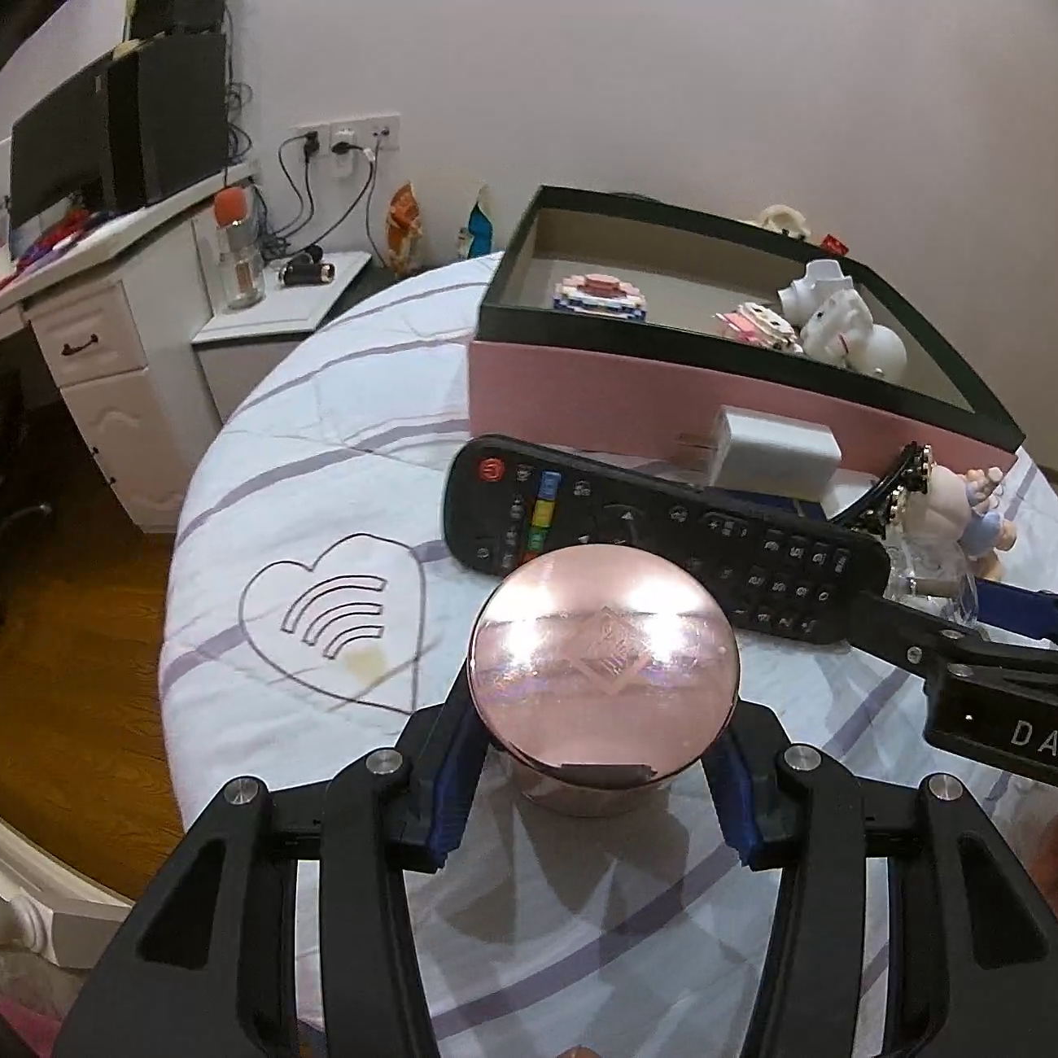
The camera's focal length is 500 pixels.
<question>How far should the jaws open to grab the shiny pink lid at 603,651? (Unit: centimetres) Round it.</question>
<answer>5 cm</answer>
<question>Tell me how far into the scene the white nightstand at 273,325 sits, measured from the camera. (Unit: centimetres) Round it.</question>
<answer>75 cm</answer>
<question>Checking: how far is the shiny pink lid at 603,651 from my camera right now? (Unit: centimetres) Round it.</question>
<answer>8 cm</answer>
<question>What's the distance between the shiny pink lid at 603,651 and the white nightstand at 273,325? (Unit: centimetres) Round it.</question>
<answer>99 cm</answer>
